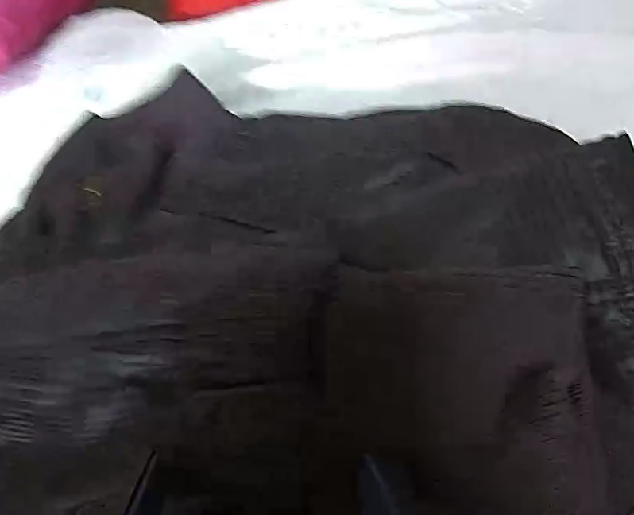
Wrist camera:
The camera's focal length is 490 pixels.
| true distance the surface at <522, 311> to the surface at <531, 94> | 0.168 m |
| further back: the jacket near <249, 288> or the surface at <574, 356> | the jacket near <249, 288> |
